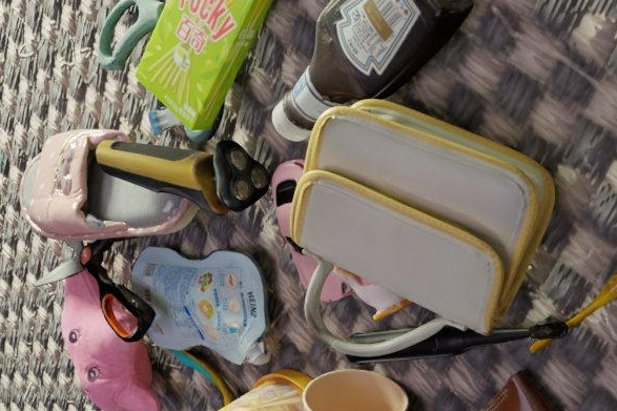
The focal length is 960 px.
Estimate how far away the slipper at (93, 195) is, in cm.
95.1
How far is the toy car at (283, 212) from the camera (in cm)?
78.8
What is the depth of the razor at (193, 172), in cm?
84.4
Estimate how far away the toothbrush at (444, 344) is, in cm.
71.1
